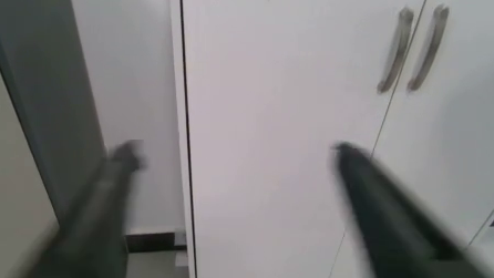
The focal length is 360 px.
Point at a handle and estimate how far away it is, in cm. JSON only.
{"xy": [401, 43], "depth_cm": 40.2}
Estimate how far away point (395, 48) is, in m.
0.41
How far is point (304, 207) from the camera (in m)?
0.58
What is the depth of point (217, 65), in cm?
40.8
